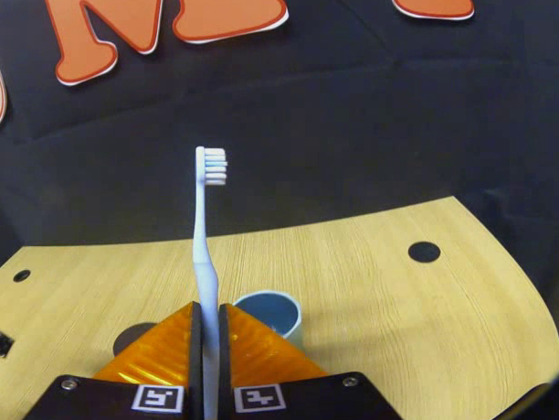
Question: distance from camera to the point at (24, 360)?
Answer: 268 mm

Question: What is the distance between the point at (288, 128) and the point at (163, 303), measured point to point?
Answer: 348 mm

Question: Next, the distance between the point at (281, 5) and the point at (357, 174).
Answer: 304 mm

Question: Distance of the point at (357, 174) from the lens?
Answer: 462 mm

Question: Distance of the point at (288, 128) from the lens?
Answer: 401 mm

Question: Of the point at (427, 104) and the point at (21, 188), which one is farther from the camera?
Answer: the point at (21, 188)

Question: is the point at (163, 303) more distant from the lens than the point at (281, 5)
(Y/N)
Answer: Y

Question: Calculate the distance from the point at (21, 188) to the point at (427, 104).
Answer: 804 mm

